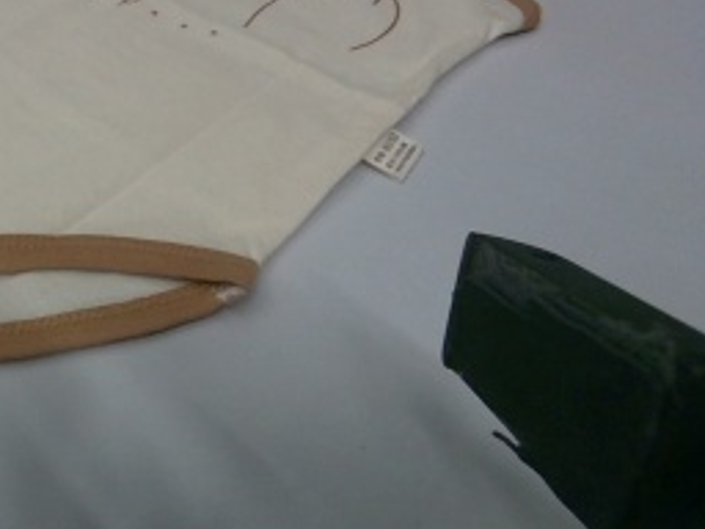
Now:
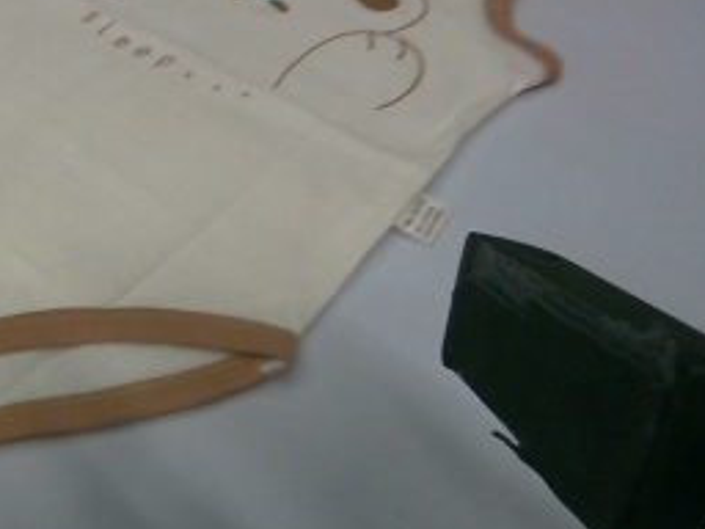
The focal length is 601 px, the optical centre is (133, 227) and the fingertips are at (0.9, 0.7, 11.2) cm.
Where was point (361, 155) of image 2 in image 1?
[332, 91]
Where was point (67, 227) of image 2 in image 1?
[16, 155]
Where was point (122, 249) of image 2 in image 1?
[74, 177]
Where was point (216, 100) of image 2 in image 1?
[182, 37]
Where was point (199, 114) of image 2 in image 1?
[165, 50]
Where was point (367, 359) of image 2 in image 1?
[332, 290]
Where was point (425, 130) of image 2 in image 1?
[400, 70]
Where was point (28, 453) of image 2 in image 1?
out of view
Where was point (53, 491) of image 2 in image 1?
out of view
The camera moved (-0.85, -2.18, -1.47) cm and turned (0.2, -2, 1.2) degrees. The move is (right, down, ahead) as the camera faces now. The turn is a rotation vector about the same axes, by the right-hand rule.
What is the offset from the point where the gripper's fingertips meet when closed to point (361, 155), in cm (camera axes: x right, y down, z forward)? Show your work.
Same point in image 1: (332, 91)
Lens distortion: small
Without the rotation = (332, 91) rotated by (-0.2, 2, -1.2) degrees = (352, 87)
Disparity in y = 87 − 155 = -68 px
Pixels from centre = 87 − 227 = -140 px
Depth = (focal length × move down − pixels from centre × move ahead) ÷ disparity = (601 × (-2.18) − (-140) × (-1.47)) ÷ (-68) = (-1310.18 − 205.8) ÷ (-68) = -1515.98 ÷ (-68) = 22.3 cm
Right of the camera = (x − centre x) × depth ÷ focal length = (361 − 133) × 22.3 ÷ 601 = 8.5 cm
Down from the camera = (y − centre y) × depth ÷ focal length = (155 − 227) × 22.3 ÷ 601 = -2.7 cm
From the fingertips = (right, down, depth) − fingertips = (8.5, -2.7, 22.3) − (0.9, 0.7, 11.2) = (7.6, -3.4, 11.1) cm
Between the fingers? no
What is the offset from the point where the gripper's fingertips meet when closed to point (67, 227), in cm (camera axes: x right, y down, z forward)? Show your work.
Same point in image 1: (16, 155)
Lens distortion: small
Without the rotation = (16, 155) rotated by (-0.2, 2, -1.2) degrees = (36, 160)
Disparity in y = 160 − 227 = -67 px
Pixels from centre = 160 − 227 = -67 px
Depth = (focal length × move down − pixels from centre × move ahead) ÷ disparity = (601 × (-2.18) − (-67) × (-1.47)) ÷ (-67) = (-1310.18 − 98.49) ÷ (-67) = -1408.67 ÷ (-67) = 21.0 cm
Right of the camera = (x − centre x) × depth ÷ focal length = (67 − 133) × 21.0 ÷ 601 = -2.3 cm
Down from the camera = (y − centre y) × depth ÷ focal length = (227 − 227) × 21.0 ÷ 601 = 0.0 cm
From the fingertips = (right, down, depth) − fingertips = (-2.3, 0.0, 21.0) − (0.9, 0.7, 11.2) = (-3.2, -0.7, 9.8) cm
Between the fingers? no
